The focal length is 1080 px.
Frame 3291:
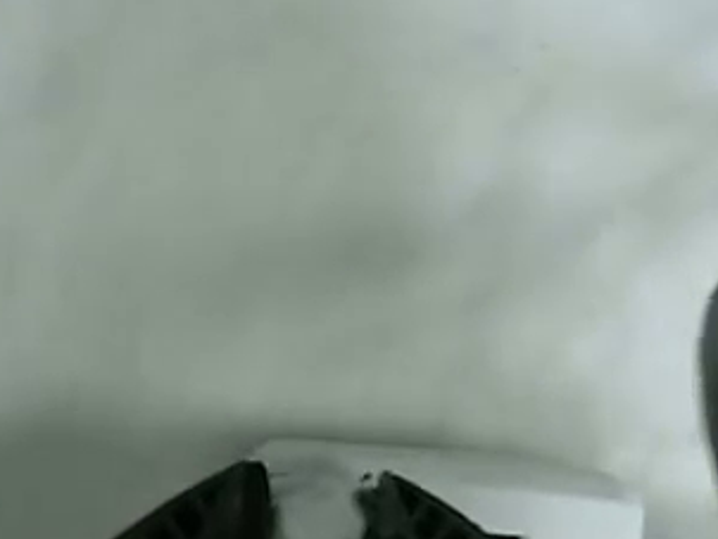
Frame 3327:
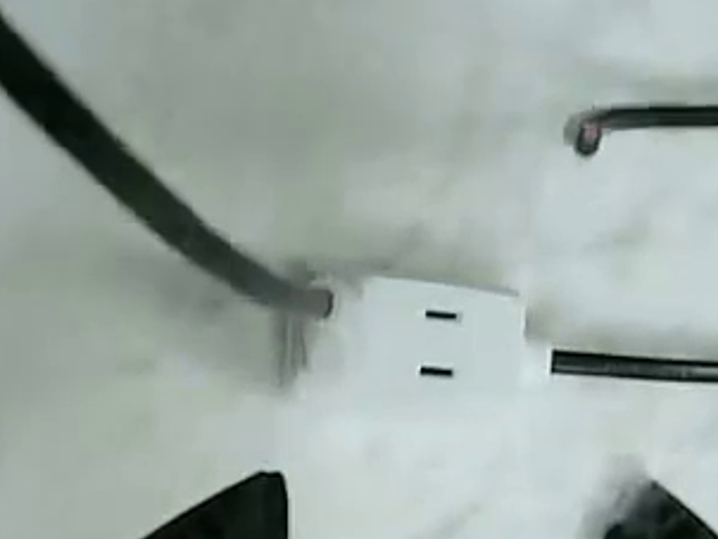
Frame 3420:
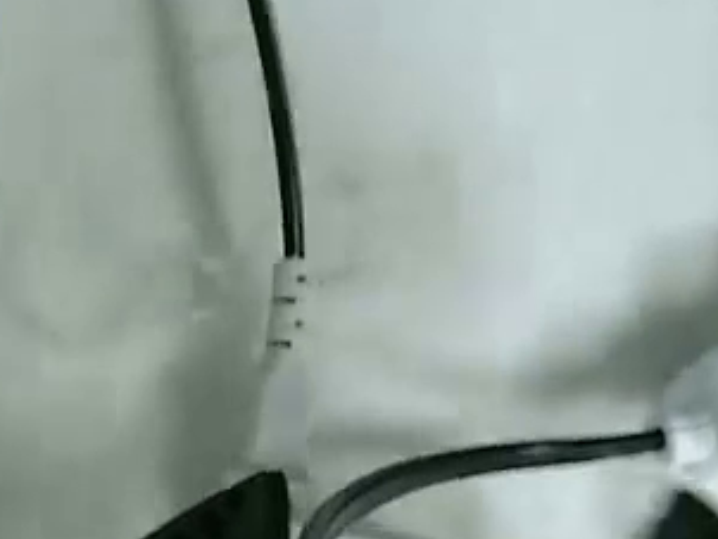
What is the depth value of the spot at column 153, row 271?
Depth: 19.0 cm.
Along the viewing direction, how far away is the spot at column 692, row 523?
I'd say 12.1 cm.
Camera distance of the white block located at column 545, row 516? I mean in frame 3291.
I'd say 13.1 cm.
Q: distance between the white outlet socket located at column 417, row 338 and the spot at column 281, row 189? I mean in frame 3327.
approx 4.5 cm
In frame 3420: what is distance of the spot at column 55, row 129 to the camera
19.4 cm, roughly.
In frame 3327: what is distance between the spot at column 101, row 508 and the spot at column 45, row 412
My estimate is 2.4 cm.
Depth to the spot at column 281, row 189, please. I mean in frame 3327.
Around 24.4 cm.
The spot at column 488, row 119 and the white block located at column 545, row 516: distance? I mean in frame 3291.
Estimated: 4.9 cm.
